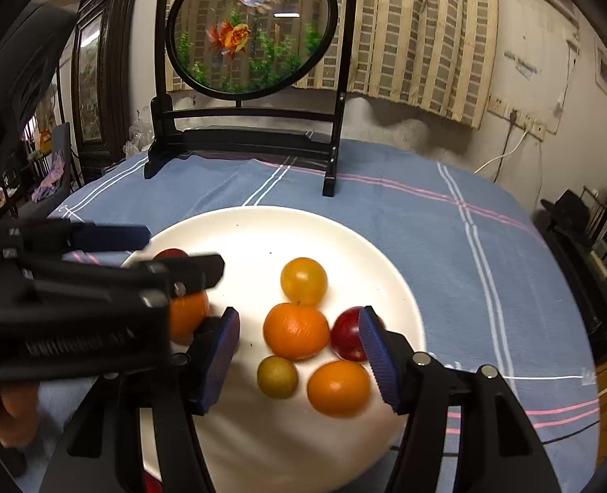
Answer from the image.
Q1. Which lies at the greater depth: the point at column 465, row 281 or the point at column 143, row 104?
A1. The point at column 143, row 104.

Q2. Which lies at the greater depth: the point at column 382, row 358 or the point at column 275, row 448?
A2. The point at column 275, row 448.

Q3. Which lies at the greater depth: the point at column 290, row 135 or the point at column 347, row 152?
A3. The point at column 347, row 152.

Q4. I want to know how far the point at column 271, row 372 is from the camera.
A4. Approx. 5.3 inches.

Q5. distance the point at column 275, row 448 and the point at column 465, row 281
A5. Approx. 9.5 inches.

